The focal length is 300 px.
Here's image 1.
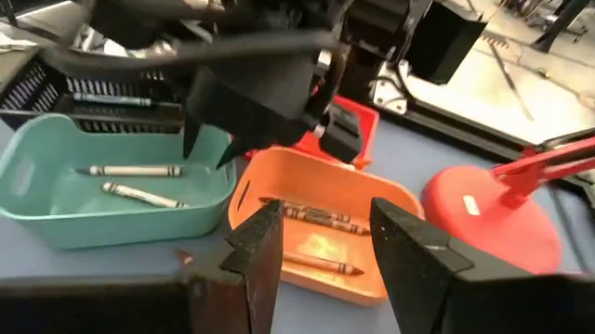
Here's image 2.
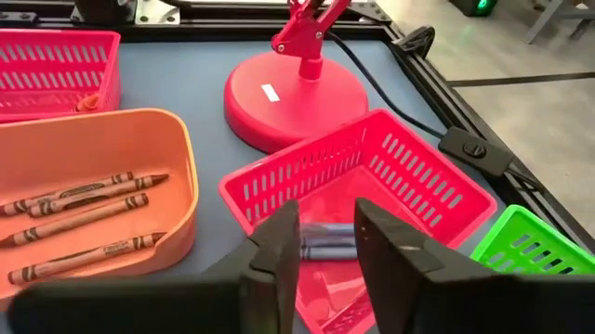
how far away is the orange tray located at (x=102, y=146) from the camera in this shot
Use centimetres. 21.9 cm
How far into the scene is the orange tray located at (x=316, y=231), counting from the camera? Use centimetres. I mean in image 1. 29.1 cm
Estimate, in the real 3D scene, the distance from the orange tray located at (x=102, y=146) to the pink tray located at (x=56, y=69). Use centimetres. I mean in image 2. 12.6 cm
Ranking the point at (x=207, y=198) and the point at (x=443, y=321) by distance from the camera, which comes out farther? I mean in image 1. The point at (x=207, y=198)
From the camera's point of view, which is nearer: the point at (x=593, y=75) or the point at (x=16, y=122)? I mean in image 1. The point at (x=16, y=122)
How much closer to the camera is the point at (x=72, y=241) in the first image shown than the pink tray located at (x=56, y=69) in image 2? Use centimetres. 6.4 cm
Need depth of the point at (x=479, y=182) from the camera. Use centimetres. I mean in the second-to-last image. 36.3 cm
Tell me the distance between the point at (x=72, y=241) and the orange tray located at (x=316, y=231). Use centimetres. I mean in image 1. 19.6 cm
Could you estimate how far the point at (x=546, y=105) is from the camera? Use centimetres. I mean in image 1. 268.5 cm
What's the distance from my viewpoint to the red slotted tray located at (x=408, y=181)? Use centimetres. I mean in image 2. 25.0 cm
